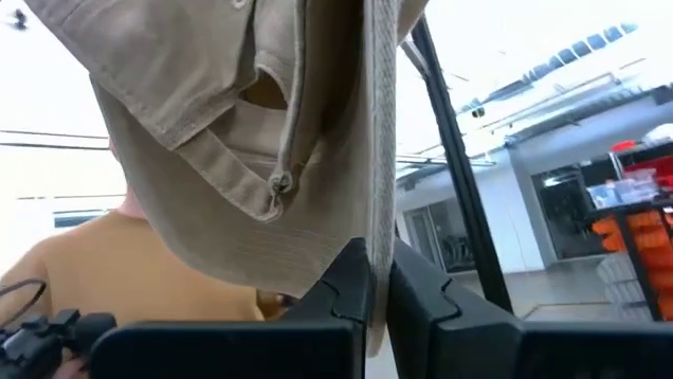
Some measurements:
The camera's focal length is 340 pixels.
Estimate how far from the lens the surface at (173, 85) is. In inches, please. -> 6.3 in.
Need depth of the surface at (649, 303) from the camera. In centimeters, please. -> 207.0 cm.
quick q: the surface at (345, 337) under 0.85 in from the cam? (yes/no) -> No.
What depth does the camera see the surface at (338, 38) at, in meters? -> 0.132 m.
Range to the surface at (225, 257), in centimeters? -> 18.1 cm.
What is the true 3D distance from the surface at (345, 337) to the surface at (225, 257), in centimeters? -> 16.0 cm.
